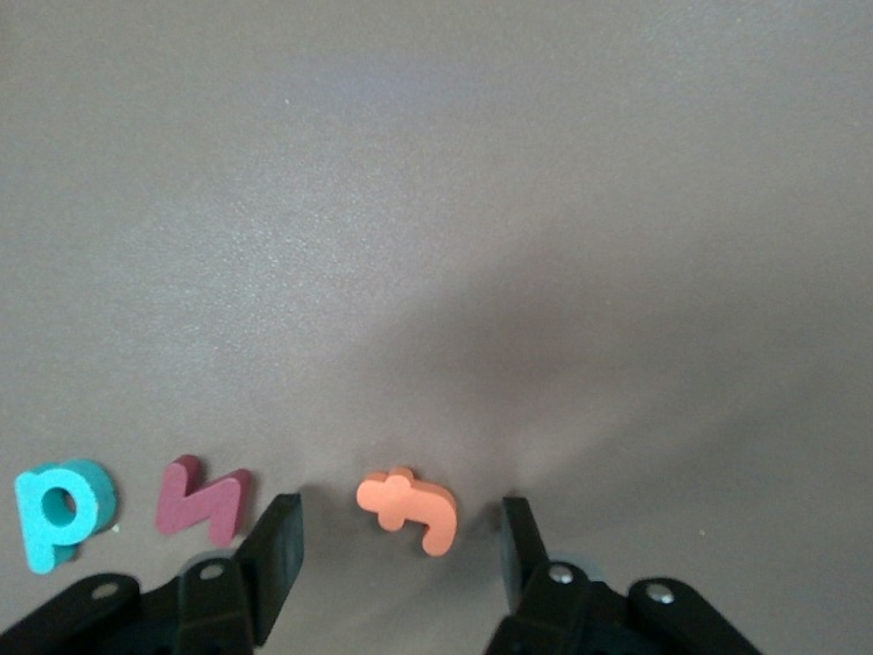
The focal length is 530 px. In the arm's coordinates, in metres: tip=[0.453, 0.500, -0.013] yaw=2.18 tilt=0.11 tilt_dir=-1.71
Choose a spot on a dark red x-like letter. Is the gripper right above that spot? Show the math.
Dark red x-like letter: at (202, 496)
Going straight down, the gripper lands at: (405, 521)
Offset right in the picture ≈ -0.058 m
Offset up in the picture ≈ 0.011 m
Picture right, in the arm's axes = (cos(yaw), sin(yaw)) = (cos(2.18), sin(2.18)) = (-0.572, 0.820)
Picture up, in the arm's axes = (-sin(yaw), cos(yaw)) = (-0.820, -0.572)
Move = offset right × picture right + offset up × picture up = -0.058 × (-0.572, 0.820) + 0.011 × (-0.820, -0.572) = (0.024, -0.054) m
New position = tip + move = (0.453, 0.500) + (0.024, -0.054) = (0.477, 0.446) m
Length of the move = √(0.024² + (-0.054)²) = 0.059 m
Lined up (within 0.02 m)? 0.059 ≥ 0.02, so no
